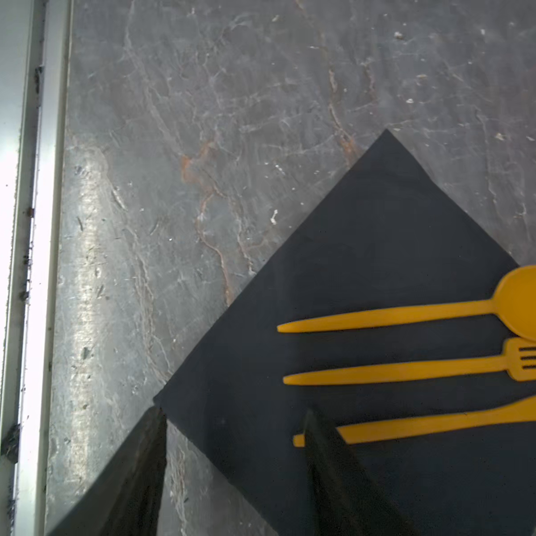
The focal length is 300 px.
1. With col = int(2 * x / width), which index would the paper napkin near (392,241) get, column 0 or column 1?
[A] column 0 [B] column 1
B
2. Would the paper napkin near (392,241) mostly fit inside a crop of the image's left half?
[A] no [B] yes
A
